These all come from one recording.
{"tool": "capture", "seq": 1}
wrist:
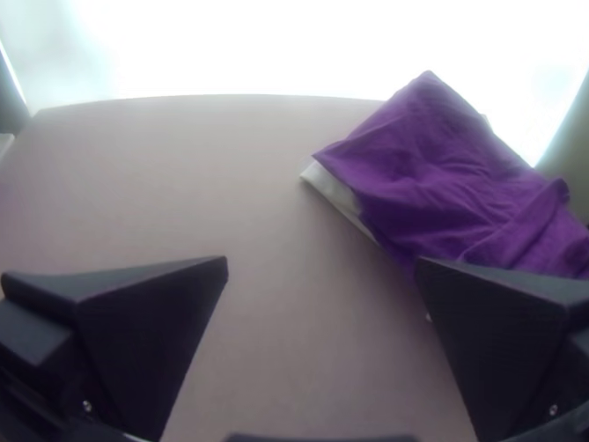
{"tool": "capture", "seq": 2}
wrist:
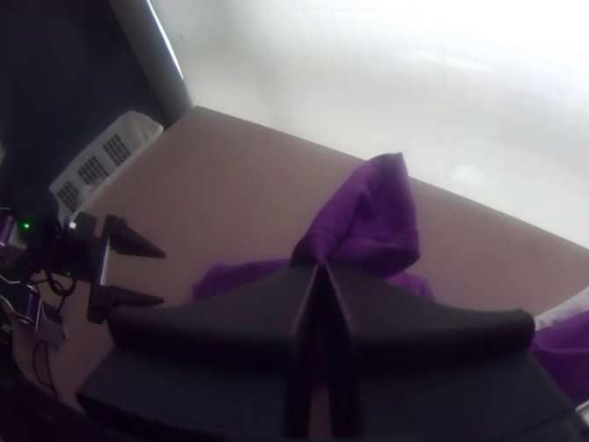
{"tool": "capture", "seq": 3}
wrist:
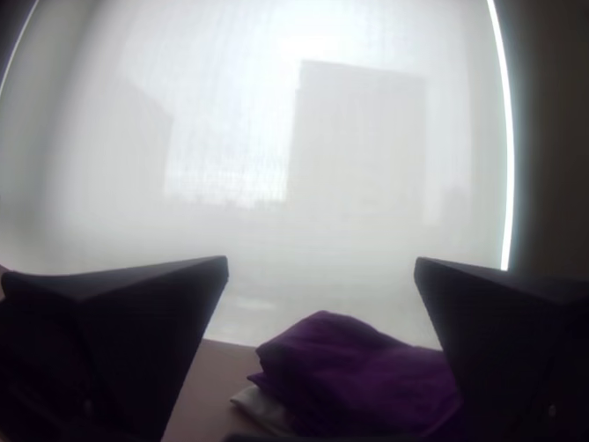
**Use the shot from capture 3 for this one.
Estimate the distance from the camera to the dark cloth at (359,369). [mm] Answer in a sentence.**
Its depth is about 320 mm.

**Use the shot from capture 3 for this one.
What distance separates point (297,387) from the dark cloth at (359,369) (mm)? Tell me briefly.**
About 75 mm apart.

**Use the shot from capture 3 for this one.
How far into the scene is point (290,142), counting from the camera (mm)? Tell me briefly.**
About 698 mm.

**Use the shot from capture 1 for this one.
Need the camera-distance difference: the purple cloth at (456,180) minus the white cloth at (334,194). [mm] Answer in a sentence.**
I'd say -94 mm.

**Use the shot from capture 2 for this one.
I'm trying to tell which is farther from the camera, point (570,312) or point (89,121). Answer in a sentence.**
Point (89,121) is more distant.

